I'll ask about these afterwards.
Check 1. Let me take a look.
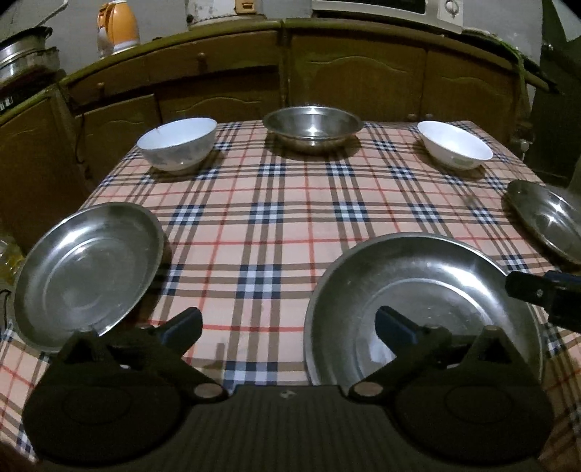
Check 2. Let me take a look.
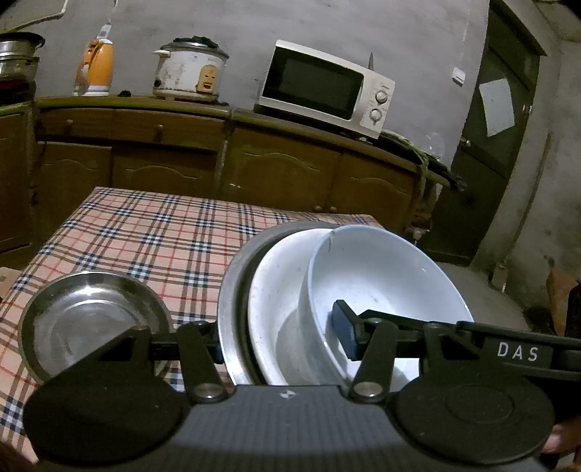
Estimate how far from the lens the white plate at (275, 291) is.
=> 12.5 centimeters
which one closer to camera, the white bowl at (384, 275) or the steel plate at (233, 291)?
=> The steel plate
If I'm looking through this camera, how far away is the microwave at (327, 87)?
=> 79.9 centimeters
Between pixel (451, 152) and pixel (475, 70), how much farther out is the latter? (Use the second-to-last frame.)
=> 16.2 centimeters
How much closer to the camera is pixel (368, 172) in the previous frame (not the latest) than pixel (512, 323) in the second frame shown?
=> 107.1 centimeters
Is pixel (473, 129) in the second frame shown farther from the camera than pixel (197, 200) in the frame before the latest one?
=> Yes
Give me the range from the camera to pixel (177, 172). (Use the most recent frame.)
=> 79.0 centimeters
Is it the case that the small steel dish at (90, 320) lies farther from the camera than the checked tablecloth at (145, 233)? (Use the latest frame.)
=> No
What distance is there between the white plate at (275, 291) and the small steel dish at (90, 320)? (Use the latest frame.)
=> 30.6 centimeters
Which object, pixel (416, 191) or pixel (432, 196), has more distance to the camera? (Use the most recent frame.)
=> Pixel (432, 196)
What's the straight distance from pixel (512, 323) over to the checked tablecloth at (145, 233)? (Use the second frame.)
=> 223.4 centimeters
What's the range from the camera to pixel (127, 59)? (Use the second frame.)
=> 87.8 centimeters
